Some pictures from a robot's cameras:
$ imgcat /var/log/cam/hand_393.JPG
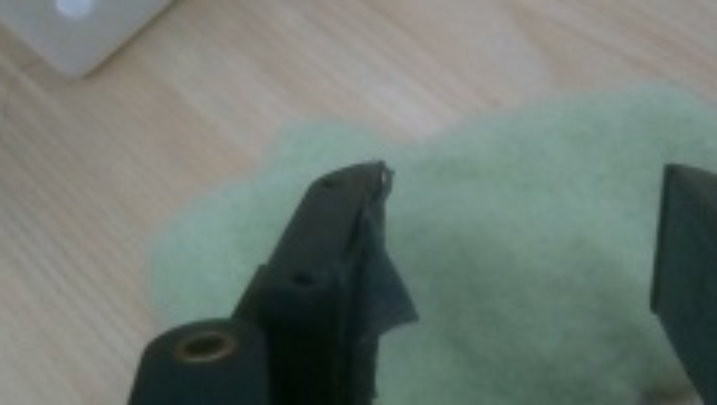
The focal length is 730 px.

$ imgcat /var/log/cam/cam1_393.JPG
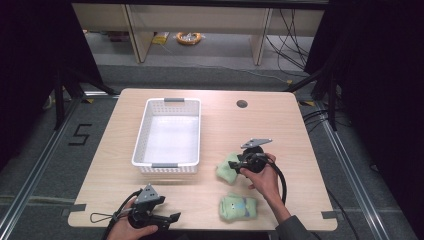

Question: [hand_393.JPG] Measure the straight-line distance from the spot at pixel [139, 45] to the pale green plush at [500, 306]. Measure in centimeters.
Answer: 11.8cm.

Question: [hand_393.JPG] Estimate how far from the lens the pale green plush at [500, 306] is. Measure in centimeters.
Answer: 13.7cm.

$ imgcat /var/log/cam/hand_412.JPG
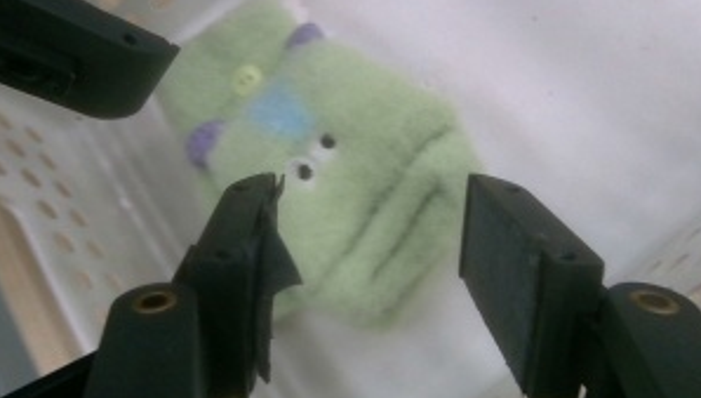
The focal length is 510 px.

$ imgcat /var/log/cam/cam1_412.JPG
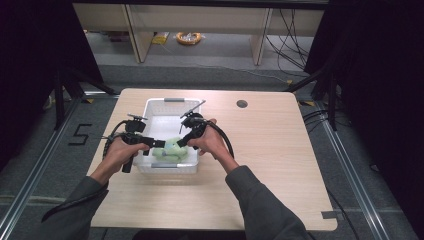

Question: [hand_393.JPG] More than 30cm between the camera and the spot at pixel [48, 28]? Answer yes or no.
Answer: No.

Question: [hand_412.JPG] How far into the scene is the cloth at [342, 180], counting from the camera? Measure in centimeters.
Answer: 14.4cm.

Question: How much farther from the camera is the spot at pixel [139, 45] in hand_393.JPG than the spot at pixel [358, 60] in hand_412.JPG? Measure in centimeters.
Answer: 4.6cm.

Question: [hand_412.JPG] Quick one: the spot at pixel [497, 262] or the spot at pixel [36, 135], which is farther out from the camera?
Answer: The spot at pixel [36, 135].

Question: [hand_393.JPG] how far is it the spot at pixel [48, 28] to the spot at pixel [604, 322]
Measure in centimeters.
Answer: 13.9cm.

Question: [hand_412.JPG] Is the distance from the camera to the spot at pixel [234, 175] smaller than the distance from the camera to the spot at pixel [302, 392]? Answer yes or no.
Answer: Yes.

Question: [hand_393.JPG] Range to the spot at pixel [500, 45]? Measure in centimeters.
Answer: 17.0cm.

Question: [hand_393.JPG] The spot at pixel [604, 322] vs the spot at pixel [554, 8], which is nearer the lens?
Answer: The spot at pixel [604, 322].

